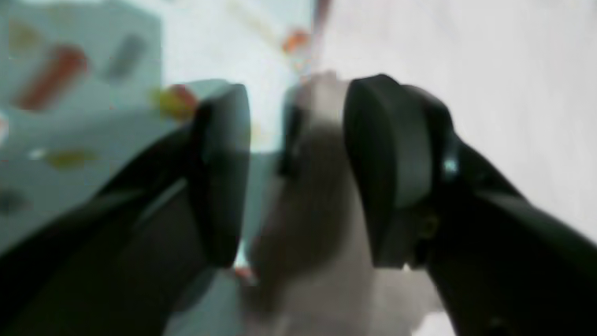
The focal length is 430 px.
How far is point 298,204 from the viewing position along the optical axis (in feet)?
0.40

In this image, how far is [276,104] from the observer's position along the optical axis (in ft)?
0.42

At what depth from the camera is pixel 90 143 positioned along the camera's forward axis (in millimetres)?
118

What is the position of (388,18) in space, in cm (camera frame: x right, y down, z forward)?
(3.0, -4.9, 13.7)

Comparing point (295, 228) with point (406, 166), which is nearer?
point (406, 166)

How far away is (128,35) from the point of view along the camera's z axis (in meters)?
0.12

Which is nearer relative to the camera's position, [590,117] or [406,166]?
[406,166]

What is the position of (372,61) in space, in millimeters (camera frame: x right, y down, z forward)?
(24, -34, 134)

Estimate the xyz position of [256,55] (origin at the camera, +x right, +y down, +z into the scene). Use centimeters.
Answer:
(-1.3, -3.4, 12.9)

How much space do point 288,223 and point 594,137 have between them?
0.11m

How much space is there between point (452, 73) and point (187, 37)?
0.277 feet

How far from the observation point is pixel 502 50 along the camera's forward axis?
14.1 centimetres

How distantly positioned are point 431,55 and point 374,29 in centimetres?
2.1

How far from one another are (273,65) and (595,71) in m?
0.11

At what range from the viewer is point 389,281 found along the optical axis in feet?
0.40

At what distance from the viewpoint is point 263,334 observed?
0.380 feet

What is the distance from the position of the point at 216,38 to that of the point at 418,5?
0.07 m

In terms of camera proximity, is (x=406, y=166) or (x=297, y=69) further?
(x=297, y=69)

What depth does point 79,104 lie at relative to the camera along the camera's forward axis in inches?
4.72

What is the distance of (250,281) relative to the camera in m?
0.12

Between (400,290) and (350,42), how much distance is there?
0.251ft
